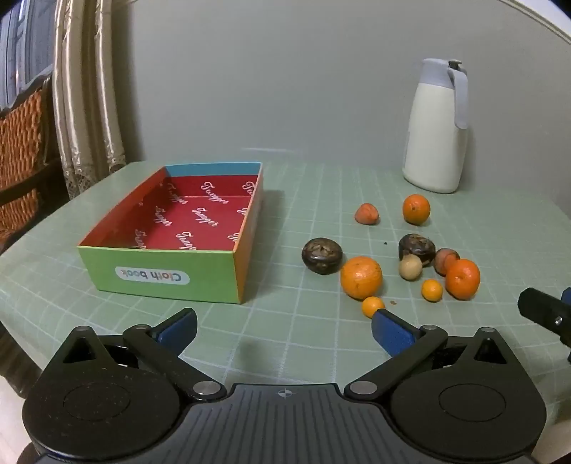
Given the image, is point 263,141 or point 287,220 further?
point 263,141

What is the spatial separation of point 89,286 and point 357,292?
28.5 centimetres

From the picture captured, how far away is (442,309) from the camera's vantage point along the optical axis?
0.22 m

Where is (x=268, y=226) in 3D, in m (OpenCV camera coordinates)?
(-0.022, -0.026, 0.352)

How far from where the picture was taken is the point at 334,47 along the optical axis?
0.46 meters

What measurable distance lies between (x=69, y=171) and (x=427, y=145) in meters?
0.91

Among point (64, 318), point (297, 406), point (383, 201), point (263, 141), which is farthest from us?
point (263, 141)

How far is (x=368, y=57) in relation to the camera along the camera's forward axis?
1.503ft

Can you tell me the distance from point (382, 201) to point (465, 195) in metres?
0.22

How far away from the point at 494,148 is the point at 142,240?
30.24 inches

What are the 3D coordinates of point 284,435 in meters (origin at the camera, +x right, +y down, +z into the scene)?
(0.000, 0.039, 0.045)

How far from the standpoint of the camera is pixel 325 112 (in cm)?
55.3

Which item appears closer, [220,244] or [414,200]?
[220,244]

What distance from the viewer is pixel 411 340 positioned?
94 mm

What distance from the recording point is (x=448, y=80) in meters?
0.34

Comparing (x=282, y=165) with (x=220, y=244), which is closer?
(x=220, y=244)

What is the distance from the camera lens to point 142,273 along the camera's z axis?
216 mm

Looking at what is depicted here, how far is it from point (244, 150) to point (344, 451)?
67.6cm

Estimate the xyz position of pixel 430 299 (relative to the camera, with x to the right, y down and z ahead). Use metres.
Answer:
(0.141, 0.051, 0.230)

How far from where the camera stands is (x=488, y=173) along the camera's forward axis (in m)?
0.52

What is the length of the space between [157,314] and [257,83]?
554mm

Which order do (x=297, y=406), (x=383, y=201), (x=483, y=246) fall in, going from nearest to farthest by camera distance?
(x=297, y=406) < (x=483, y=246) < (x=383, y=201)

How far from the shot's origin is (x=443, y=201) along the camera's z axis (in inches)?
17.14
